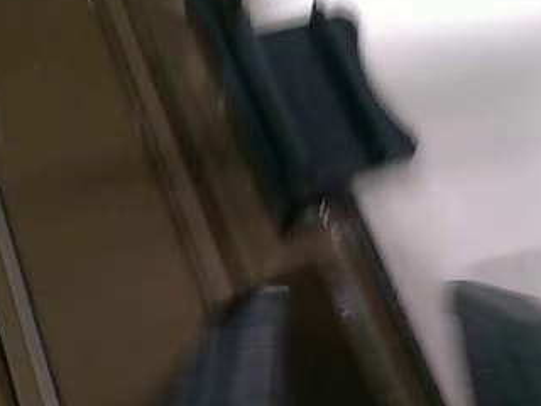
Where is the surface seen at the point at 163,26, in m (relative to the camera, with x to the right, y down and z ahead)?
(-0.019, -0.032, 0.126)

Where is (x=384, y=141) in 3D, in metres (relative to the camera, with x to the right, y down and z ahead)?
(0.018, -0.010, 0.109)

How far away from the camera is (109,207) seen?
0.105 m

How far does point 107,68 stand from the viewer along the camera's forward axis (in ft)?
0.386

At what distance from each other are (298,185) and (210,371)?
0.125 ft

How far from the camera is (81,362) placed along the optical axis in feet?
0.306

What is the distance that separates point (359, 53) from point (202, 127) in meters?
0.027

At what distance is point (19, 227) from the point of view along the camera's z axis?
0.333ft

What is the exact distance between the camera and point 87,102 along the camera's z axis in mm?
112

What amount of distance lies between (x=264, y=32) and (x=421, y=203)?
0.126ft

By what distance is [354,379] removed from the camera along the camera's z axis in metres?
0.091

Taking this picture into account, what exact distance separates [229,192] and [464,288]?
0.128ft

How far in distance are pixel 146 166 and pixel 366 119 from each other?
3.6 cm

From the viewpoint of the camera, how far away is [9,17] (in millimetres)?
126

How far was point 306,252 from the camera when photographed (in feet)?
0.333

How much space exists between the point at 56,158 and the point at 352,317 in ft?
0.172

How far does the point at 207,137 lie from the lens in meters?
0.110

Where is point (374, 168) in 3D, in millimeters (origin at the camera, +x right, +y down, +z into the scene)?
(17, -5, 107)
